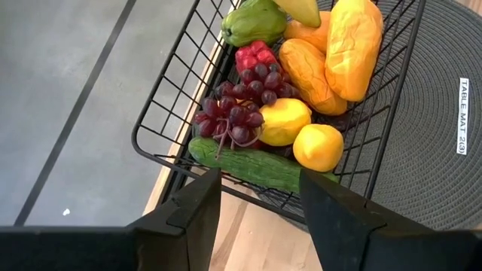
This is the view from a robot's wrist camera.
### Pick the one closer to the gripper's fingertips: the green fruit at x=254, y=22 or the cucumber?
the cucumber

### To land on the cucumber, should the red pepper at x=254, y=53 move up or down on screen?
down

